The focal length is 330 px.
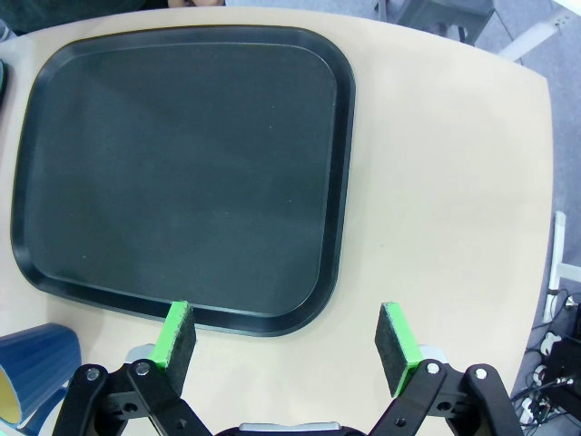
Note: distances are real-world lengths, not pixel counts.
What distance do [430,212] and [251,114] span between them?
0.593 ft

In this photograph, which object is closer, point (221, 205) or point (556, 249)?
point (221, 205)

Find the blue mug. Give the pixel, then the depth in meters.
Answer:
(32, 372), 0.196 meters

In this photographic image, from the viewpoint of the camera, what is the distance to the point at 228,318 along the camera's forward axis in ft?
0.904

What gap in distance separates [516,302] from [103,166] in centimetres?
43.7

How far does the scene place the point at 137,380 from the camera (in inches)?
3.86

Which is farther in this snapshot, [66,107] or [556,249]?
[556,249]

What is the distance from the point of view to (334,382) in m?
0.284

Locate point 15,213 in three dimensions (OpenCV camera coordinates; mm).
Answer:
(-304, -12, 271)

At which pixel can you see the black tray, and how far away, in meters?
[182,163], 0.276 meters

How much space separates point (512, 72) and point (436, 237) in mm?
207

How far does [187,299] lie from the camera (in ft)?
0.915

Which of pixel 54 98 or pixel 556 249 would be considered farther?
pixel 556 249

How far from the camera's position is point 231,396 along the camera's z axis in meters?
0.287

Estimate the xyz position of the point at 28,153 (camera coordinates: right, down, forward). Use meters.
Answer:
(-0.291, -0.079, 0.275)

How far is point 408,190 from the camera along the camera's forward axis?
27.7cm

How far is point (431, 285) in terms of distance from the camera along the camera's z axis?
27.9 centimetres

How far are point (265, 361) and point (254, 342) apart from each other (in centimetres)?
2.1

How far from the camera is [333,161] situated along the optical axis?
27.2 cm
